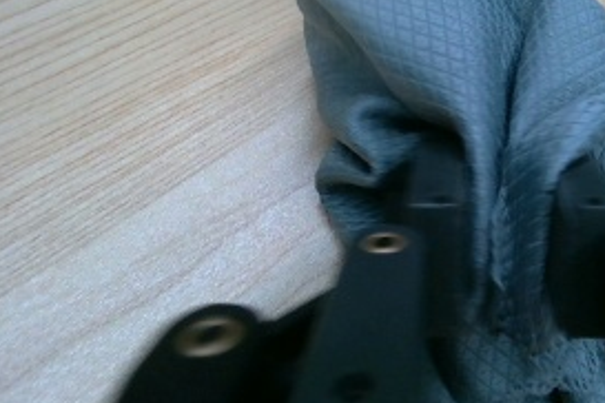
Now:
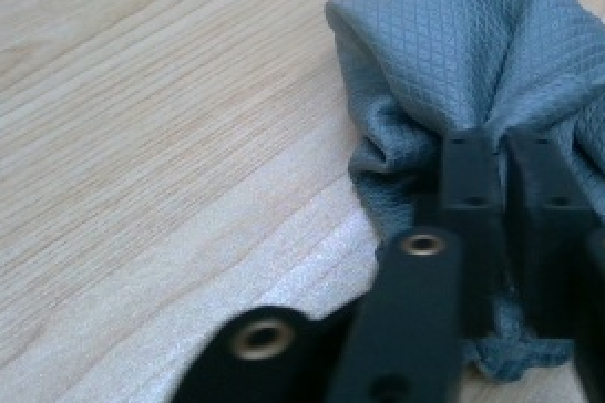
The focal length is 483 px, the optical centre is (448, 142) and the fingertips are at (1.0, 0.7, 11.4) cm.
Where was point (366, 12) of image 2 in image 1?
out of view
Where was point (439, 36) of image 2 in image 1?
[440, 20]
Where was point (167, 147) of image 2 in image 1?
[81, 138]
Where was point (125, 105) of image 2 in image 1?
[29, 79]
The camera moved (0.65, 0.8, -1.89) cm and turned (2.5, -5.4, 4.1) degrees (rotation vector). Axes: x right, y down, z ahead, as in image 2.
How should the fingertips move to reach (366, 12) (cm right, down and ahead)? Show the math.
Match in image 1: out of view, so can't triangulate
Depth: about 11.7 cm
Right of the camera = (x - centre x) * depth / focal length = (366 - 448) * 11.7 / 483 = -2.0 cm
Down from the camera = (y - centre y) * depth / focal length = (12 - 142) * 11.7 / 483 = -3.1 cm
From the fingertips = (right, down, depth) - fingertips = (-2.0, -3.1, 11.7) - (1.0, 0.7, 11.4) = (-3.0, -3.8, 0.3) cm
Would the fingertips close on that exact spot? no
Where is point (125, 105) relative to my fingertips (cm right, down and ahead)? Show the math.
Match in image 1: (29, 79)
Lens distortion: small
Corrected for the turn = (29, 79) rotated by (-2.5, 5.4, -4.1) degrees = (102, 130)
Parallax in y = 130 - 105 = 25 px
Pixels from centre = 130 - 142 = -12 px
Depth = (focal length * move down - pixels from centre * move ahead) / parallax = (483 * 0.8 - (-12) * (-1.89)) / 25 = (386.4 - 22.68) / 25 = 363.72 / 25 = 14.5 cm
Right of the camera = (x - centre x) * depth / focal length = (125 - 448) * 14.5 / 483 = -9.7 cm
Down from the camera = (y - centre y) * depth / focal length = (105 - 142) * 14.5 / 483 = -1.1 cm
From the fingertips = (right, down, depth) - fingertips = (-9.7, -1.1, 14.5) - (1.0, 0.7, 11.4) = (-10.7, -1.8, 3.1) cm
Would the fingertips close on that exact spot? no
